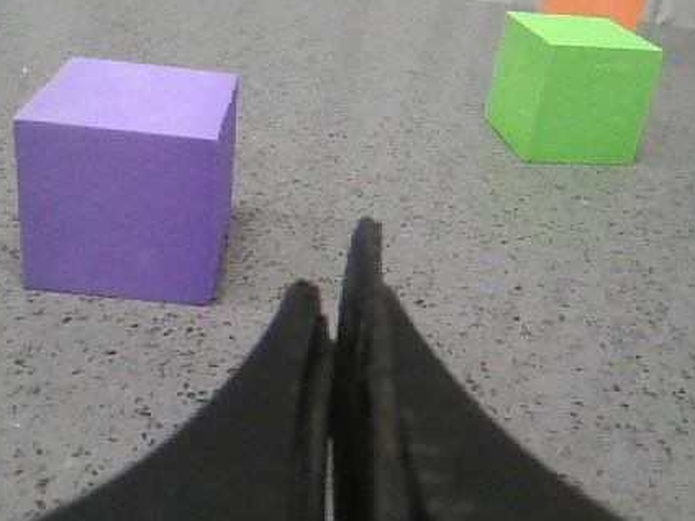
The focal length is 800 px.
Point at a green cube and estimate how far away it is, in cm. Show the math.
Pixel: (574, 79)
Endpoints: (494, 74), (647, 105)
Apparent span = sqrt((647 - 494)^2 + (105 - 74)^2) = 156 px
Actual span ≈ 8.0 cm
Distance from the camera = focal length * actual span / apparent span = 800 * 8.0 / 156 = 41.0 cm
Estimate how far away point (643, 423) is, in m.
0.237
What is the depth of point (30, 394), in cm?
21.8
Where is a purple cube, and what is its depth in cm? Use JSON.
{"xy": [123, 144], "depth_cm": 23.9}
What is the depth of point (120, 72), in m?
0.280
